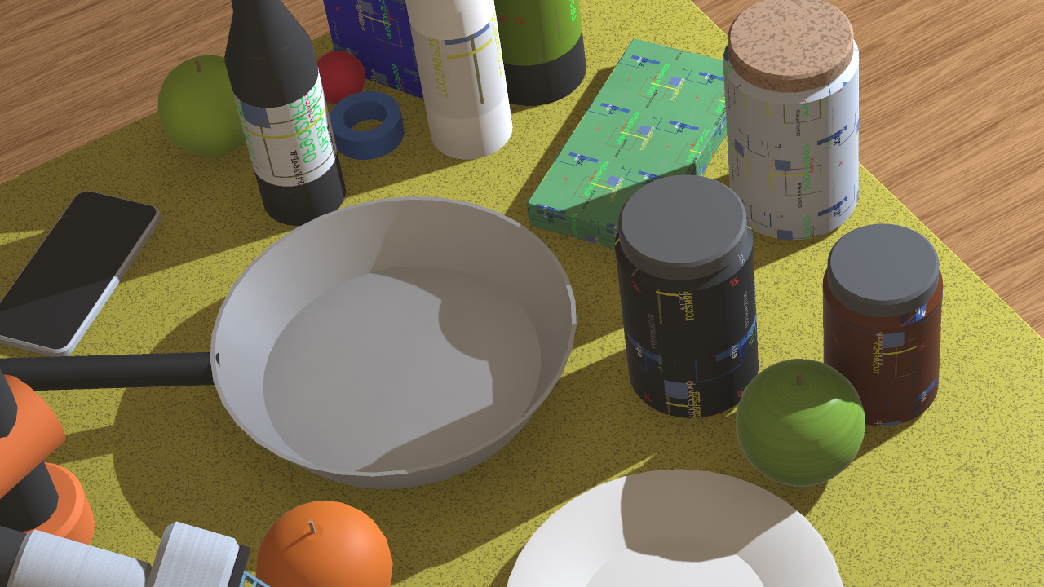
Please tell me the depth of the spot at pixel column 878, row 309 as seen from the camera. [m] It's roughly 1.36 metres from the lens.
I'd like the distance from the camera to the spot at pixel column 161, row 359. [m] About 1.48 metres.
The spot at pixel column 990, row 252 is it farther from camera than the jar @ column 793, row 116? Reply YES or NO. YES
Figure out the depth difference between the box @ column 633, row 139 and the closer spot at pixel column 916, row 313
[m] 0.24 metres farther.
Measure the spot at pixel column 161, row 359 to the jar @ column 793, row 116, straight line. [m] Straight line: 0.44 metres.
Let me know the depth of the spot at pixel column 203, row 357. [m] 1.49 metres.
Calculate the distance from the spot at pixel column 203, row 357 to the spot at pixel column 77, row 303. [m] About 0.14 metres.
